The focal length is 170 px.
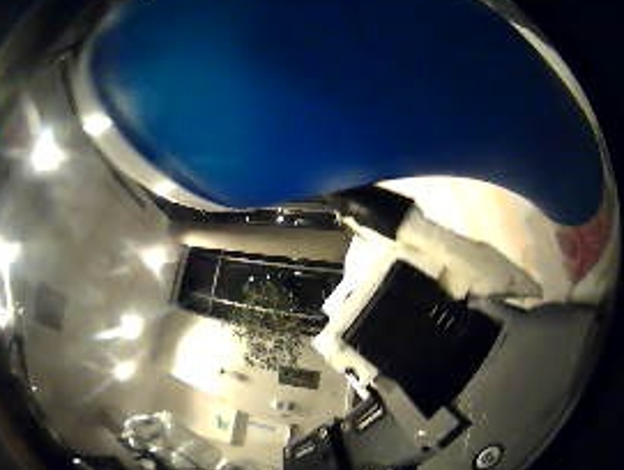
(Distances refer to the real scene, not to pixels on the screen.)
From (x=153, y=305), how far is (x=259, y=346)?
246.0 centimetres

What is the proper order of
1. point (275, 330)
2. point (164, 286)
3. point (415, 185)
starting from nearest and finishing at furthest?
point (415, 185), point (275, 330), point (164, 286)

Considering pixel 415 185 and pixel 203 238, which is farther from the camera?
pixel 203 238

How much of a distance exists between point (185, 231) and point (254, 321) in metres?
2.398

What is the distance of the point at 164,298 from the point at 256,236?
2.431m

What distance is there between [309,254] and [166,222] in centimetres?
312.2

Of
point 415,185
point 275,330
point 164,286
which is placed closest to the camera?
point 415,185

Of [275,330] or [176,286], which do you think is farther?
[176,286]

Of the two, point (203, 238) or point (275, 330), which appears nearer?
point (275, 330)

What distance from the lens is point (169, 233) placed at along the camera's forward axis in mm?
3086

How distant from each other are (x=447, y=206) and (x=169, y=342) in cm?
422.3

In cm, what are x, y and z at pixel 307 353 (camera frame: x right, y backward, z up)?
(-5.9, -259.3, -199.0)

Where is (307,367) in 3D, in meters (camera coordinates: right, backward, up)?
(-0.053, -2.441, -2.169)

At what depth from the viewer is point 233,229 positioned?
3.008 metres

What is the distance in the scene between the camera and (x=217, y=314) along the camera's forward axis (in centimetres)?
295.6

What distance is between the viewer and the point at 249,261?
3507 millimetres

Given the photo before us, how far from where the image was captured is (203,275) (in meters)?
3.332

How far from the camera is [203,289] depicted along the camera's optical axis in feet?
10.456

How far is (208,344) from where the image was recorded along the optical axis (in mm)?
2507

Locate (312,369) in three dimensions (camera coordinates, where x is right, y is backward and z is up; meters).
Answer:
(0.023, -2.425, -2.206)

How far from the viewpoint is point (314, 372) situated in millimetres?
2399

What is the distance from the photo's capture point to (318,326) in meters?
2.961

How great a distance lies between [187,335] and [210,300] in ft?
2.749
